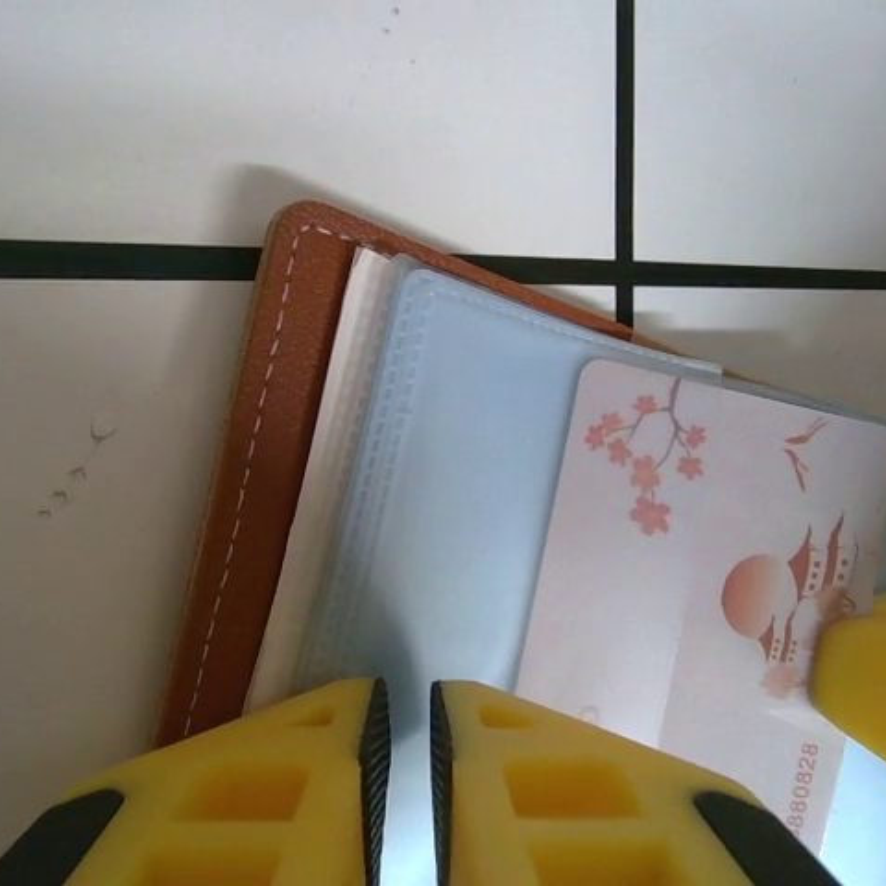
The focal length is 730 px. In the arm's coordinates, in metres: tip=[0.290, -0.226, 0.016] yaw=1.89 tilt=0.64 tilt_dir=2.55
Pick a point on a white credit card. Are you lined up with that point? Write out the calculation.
White credit card: pixel (678, 536)
Where the gripper would land if it went straight down: (401, 707)
Offset right in the picture ≈ 0.042 m
Offset up in the picture ≈ 0.020 m
Picture right, in the arm's axes = (cos(yaw), sin(yaw)) = (cos(1.89), sin(1.89)) = (-0.314, 0.949)
Picture up, in the arm's axes = (-sin(yaw), cos(yaw)) = (-0.949, -0.314)
Move = offset right * picture right + offset up * picture up = 0.042 * (-0.314, 0.949) + 0.020 * (-0.949, -0.314) = (-0.032, 0.034) m
Target = tip + move = (0.290, -0.226) + (-0.032, 0.034) = (0.258, -0.192) m
Distance to move = sqrt((-0.032)^2 + 0.034^2) = 0.047 m
Lined up (within 0.02 m)? 0.047 >= 0.02, so no
